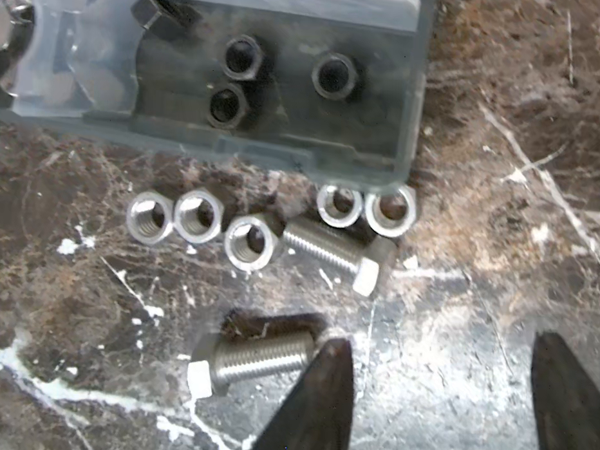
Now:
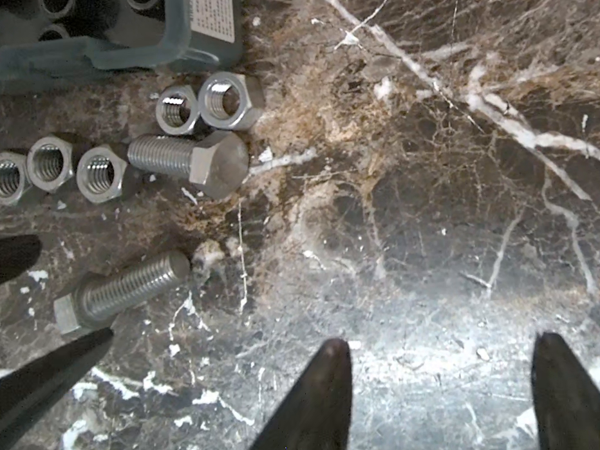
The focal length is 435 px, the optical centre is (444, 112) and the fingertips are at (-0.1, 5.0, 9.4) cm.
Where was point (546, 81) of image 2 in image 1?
out of view
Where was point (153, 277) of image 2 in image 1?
[286, 355]
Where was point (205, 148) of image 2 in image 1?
[374, 261]
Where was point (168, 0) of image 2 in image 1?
[400, 142]
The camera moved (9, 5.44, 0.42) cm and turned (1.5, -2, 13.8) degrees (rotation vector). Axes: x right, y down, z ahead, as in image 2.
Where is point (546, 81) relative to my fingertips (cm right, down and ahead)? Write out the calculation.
In image 1: out of view, so can't triangulate
Depth by eye ≈ 18.2 cm
Right of the camera = (x - centre x) × depth / focal length = (546 - 444) × 18.2 / 435 = 4.3 cm
Down from the camera = (y - centre y) × depth / focal length = (81 - 112) × 18.2 / 435 = -1.3 cm
From the fingertips = (right, down, depth) - fingertips = (4.3, -1.3, 18.2) - (-0.1, 5.0, 9.4) = (4.4, -6.3, 8.8) cm
If I closed now, would that point be between the fingertips? no
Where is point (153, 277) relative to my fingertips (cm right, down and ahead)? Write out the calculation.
In image 1: (286, 355)
Lens distortion: small
With the camera's turn undone = (286, 355) rotated by (-1.5, 2, -13.8) degrees = (364, 397)
Shift in x = 364 - 153 = 211 px
Pixels from centre = 364 - 444 = -80 px
Depth = (focal length × move right - pixels from centre × move ahead) / shift = (435 × 9 - (-80) × 0.42) / 211 = (3915 - (-33.6)) / 211 = 3948.6 / 211 = 18.7 cm
Right of the camera ≈ -12.6 cm
Down from the camera ≈ 6.7 cm
From the fingertips = (right, down, depth) - fingertips = (-12.6, 6.7, 18.7) - (-0.1, 5.0, 9.4) = (-12.5, 1.7, 9.3) cm
If I closed now, would that point be between the fingertips? no
